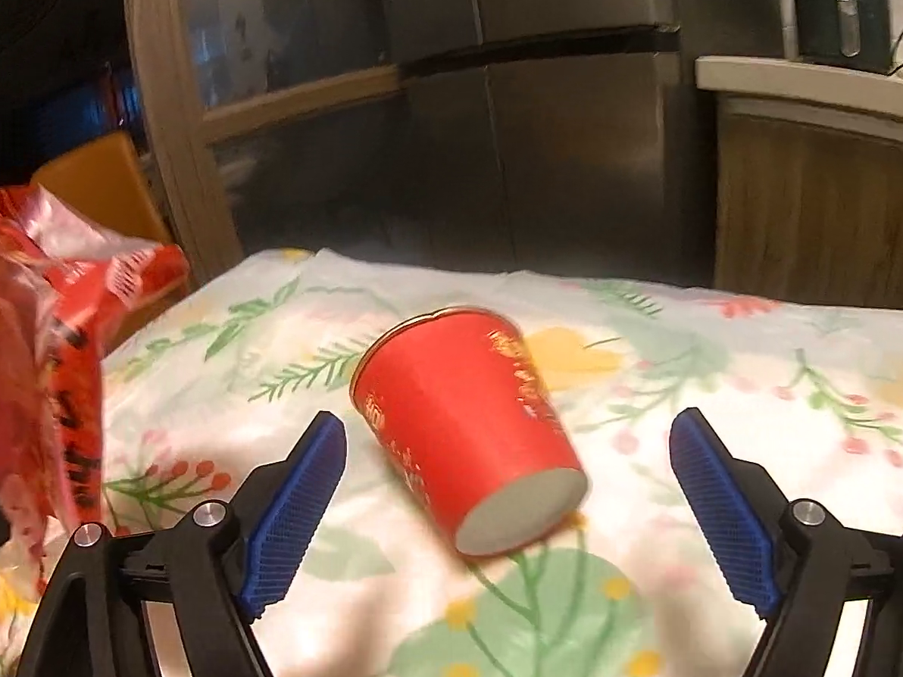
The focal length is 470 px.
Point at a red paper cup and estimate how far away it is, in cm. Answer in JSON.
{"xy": [467, 432], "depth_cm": 13.8}
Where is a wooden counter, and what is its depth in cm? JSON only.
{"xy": [888, 106], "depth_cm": 43.0}
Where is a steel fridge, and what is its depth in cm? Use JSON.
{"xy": [532, 30], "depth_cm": 69.0}
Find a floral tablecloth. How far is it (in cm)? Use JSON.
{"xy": [774, 424], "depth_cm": 19.5}
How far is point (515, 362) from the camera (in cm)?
15.8
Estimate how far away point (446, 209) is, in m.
1.119
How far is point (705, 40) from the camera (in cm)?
63.3
